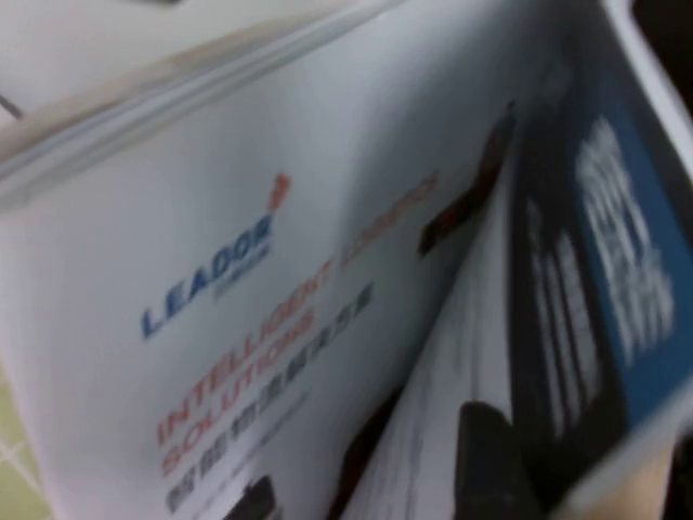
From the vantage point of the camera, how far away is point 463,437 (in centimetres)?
10.0

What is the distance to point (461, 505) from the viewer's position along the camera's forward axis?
0.081 metres

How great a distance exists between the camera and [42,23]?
50.0cm

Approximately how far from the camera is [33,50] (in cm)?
51.5

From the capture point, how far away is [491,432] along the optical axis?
99 mm

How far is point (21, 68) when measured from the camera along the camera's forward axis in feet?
1.736

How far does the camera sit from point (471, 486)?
0.085 m

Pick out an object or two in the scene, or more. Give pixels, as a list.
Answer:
- white cover [250,283]
